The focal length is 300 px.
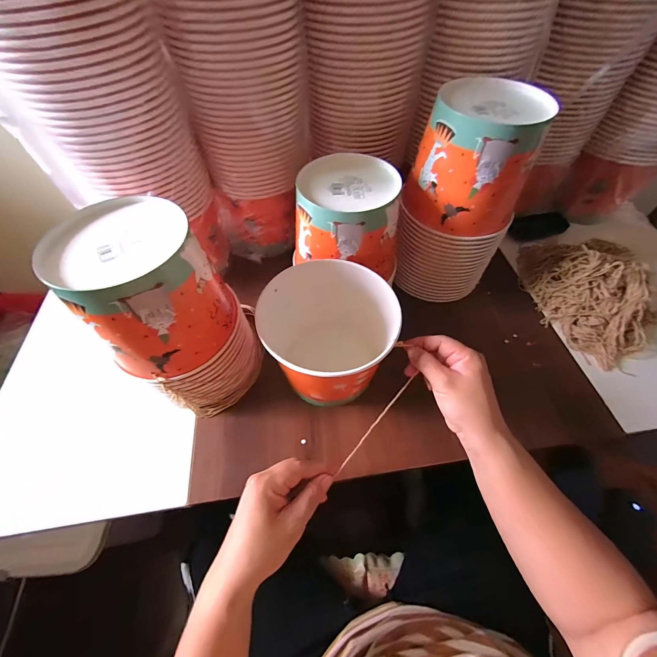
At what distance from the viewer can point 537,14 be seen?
349mm

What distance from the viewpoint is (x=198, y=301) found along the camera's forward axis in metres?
0.310

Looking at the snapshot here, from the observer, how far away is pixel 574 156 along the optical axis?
20.78 inches

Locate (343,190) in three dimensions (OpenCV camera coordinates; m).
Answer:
(0.019, -0.177, 0.387)

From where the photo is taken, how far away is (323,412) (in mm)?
415

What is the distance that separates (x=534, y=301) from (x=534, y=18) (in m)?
0.377

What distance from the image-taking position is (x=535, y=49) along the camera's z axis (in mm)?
375

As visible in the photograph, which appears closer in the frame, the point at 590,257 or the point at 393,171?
the point at 393,171

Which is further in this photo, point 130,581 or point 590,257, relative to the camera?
point 130,581

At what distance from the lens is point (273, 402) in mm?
428

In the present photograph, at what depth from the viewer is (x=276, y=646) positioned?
0.456 metres

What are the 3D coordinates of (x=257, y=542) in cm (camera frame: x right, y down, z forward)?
(-6.1, 18.2, 25.6)

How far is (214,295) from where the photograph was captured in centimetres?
33.3

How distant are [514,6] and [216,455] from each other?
63.9cm

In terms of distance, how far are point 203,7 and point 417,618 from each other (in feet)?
2.339

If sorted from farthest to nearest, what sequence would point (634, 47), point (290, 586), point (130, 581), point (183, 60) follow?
point (130, 581), point (290, 586), point (634, 47), point (183, 60)

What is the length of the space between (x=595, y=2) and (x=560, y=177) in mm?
250

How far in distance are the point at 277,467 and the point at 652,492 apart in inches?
33.51

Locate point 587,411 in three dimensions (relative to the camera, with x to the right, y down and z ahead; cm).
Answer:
(37.4, 11.9, 43.4)

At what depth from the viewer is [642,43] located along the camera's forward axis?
0.394 metres

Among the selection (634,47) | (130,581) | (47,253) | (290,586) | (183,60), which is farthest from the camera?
(130,581)

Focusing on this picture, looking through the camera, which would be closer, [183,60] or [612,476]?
[183,60]

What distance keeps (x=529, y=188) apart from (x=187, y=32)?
2.032 ft
